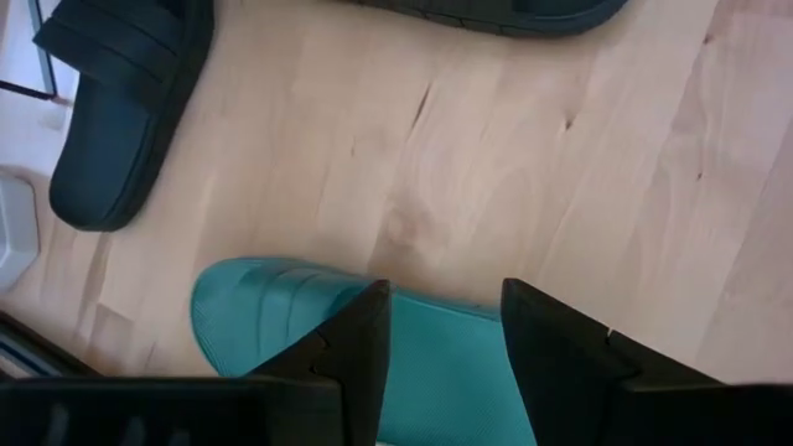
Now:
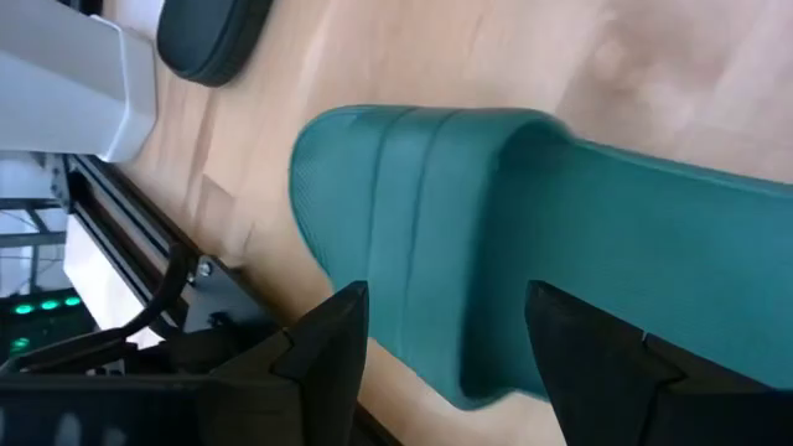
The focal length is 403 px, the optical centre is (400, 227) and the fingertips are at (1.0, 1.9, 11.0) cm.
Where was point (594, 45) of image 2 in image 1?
[386, 220]
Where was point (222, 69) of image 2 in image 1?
[117, 223]
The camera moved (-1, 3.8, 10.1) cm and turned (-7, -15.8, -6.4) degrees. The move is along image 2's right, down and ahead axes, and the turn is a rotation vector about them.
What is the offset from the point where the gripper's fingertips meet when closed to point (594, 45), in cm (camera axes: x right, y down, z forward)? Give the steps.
Match in image 1: (386, 220)
Lens distortion: small
Without the rotation = (386, 220) rotated by (7, 15.8, 6.4) degrees = (503, 174)
Disparity in y = 174 - 45 = 129 px
Pixels from centre = 174 - 227 = -53 px
Depth = (focal length * move down - pixels from centre * move ahead) / disparity = (403 * 3.8 - (-53) * 10.1) / 129 = (1531.4 - (-535.3)) / 129 = 2066.7 / 129 = 16.0 cm
Right of the camera = (x - centre x) * depth / focal length = (594 - 400) * 16.0 / 403 = 7.7 cm
Down from the camera = (y - centre y) * depth / focal length = (45 - 227) * 16.0 / 403 = -7.2 cm
Offset = (right, down, depth) - fingertips = (7.7, -7.2, 16.0) - (1.0, 1.9, 11.0) = (6.7, -9.1, 5.0) cm
Between the fingers? no
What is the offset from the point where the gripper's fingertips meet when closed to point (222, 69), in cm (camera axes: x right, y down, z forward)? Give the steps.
Match in image 1: (117, 223)
Lens distortion: small
Without the rotation = (117, 223) rotated by (7, 15.8, 6.4) degrees = (261, 155)
Disparity in y = 155 - 69 = 86 px
Pixels from centre = 155 - 227 = -72 px
Depth = (focal length * move down - pixels from centre * move ahead) / disparity = (403 * 3.8 - (-72) * 10.1) / 86 = (1531.4 - (-727.2)) / 86 = 2258.6 / 86 = 26.3 cm
Right of the camera = (x - centre x) * depth / focal length = (222 - 400) * 26.3 / 403 = -11.6 cm
Down from the camera = (y - centre y) * depth / focal length = (69 - 227) * 26.3 / 403 = -10.3 cm
Offset = (right, down, depth) - fingertips = (-11.6, -10.3, 26.3) - (1.0, 1.9, 11.0) = (-12.6, -12.2, 15.3) cm
Between the fingers? no
